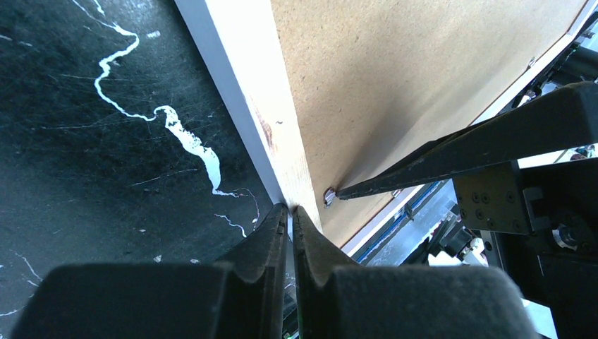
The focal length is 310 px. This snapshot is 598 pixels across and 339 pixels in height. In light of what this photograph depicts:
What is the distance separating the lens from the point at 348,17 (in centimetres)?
10.9

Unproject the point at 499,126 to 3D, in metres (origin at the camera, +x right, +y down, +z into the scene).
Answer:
(0.089, -0.020, 0.130)

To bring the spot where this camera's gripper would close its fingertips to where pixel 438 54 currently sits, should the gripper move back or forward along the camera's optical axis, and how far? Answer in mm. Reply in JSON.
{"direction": "forward", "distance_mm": 26}

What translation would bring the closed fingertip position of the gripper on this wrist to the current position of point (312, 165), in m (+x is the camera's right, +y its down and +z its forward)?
(0.012, -0.021, 0.006)

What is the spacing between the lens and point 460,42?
186 mm

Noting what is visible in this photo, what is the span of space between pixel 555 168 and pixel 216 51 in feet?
0.538

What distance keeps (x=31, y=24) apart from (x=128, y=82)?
0.022 metres

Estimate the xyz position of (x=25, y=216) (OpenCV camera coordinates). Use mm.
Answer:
(-74, 12, 83)

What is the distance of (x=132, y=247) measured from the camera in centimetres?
11.8

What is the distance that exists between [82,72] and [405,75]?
147 mm

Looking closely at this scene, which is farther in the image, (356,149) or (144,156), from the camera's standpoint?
(356,149)

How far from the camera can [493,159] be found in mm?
134

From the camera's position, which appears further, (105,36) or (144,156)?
(144,156)

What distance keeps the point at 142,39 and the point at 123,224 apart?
65 millimetres

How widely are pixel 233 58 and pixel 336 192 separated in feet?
0.417

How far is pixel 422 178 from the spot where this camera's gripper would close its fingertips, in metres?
0.071

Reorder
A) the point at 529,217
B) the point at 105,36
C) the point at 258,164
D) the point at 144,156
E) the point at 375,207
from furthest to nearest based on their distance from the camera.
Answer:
the point at 375,207
the point at 529,217
the point at 258,164
the point at 144,156
the point at 105,36

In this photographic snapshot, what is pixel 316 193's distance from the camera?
17.6 centimetres

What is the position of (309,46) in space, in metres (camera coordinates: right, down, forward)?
(0.005, -0.044, 0.105)

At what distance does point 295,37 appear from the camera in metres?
0.099

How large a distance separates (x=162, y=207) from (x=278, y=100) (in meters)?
0.060

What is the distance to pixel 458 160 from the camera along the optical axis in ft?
0.474

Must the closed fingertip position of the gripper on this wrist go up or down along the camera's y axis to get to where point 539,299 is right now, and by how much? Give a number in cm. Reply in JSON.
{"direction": "down", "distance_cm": 5.1}

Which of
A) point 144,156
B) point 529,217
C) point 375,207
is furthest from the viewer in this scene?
point 375,207

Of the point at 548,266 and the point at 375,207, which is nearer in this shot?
the point at 548,266

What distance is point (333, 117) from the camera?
142 millimetres

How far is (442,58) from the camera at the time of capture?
182mm
